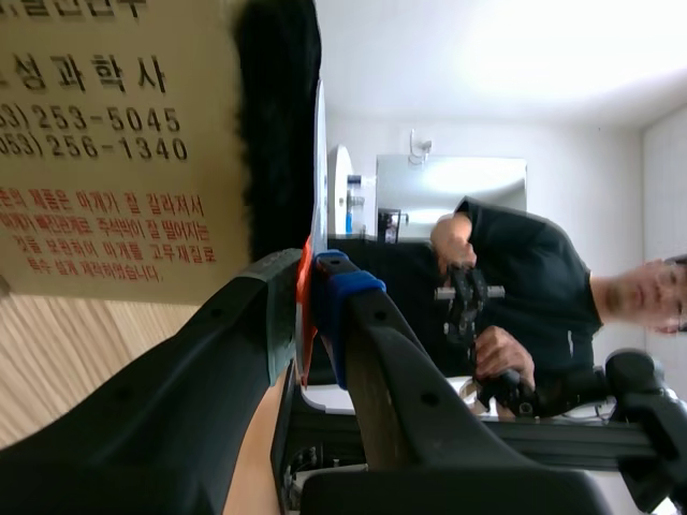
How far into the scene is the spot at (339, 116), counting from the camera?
2.31 m
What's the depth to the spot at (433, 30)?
1.52 m
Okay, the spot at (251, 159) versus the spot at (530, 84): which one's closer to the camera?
The spot at (251, 159)
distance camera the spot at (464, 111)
2.12 m
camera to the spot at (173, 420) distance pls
0.06 m
